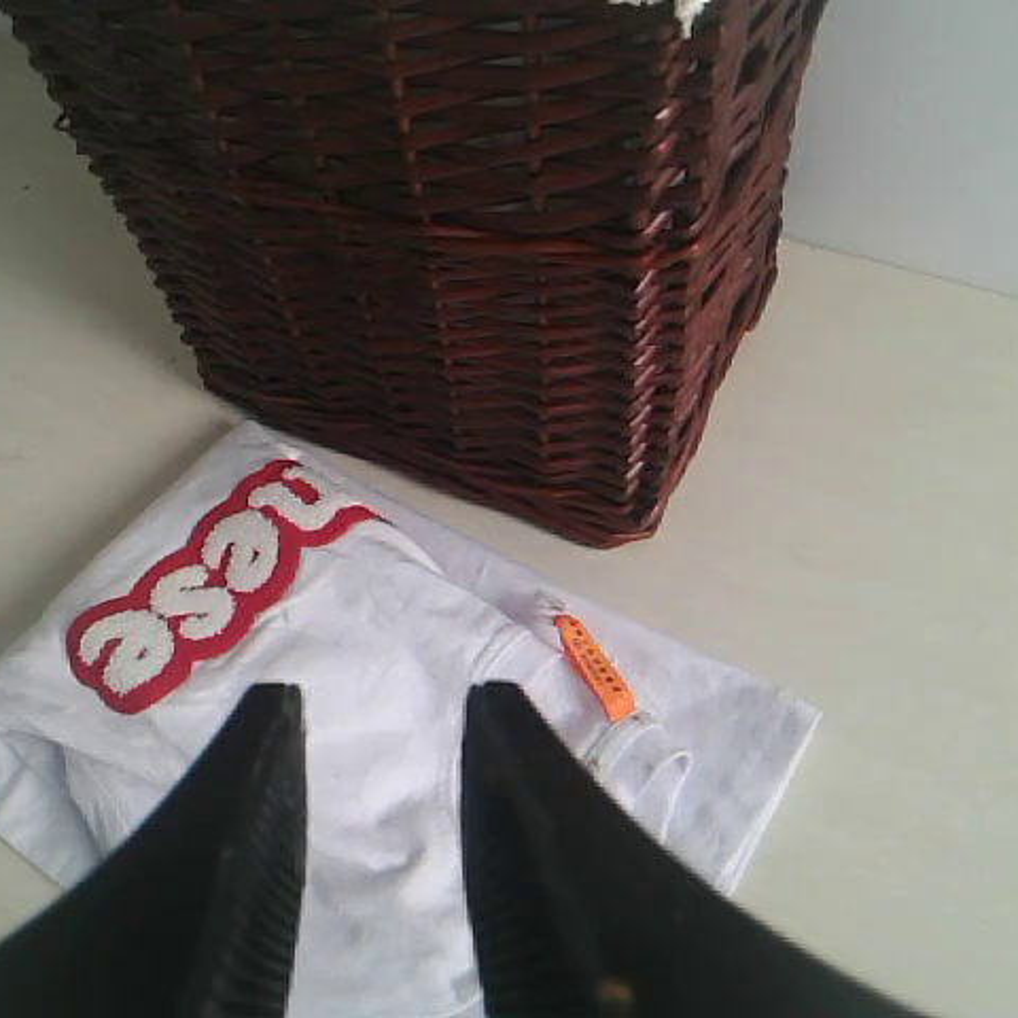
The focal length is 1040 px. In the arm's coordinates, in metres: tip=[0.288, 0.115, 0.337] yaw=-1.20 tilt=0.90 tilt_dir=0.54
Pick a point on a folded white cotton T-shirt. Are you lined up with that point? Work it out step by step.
Folded white cotton T-shirt: pixel (363, 613)
Going straight down, the gripper lands at: (537, 994)
Offset right in the image: about -0.072 m
Offset up in the image: about 0.164 m
Image right, in the arm's axes = (cos(yaw), sin(yaw)) = (cos(-1.20), sin(-1.20)) = (0.362, -0.932)
Image up, in the arm's axes = (-sin(yaw), cos(yaw)) = (0.932, 0.362)
Move = offset right * image right + offset up * image up = -0.072 * (0.362, -0.932) + 0.164 * (0.932, 0.362) = (0.127, 0.126) m
Goal = tip + move = (0.288, 0.115) + (0.127, 0.126) = (0.415, 0.241) m
Distance to move = sqrt(0.127^2 + 0.126^2) = 0.179 m
Lined up (within 0.02 m)? 0.179 >= 0.02, so no
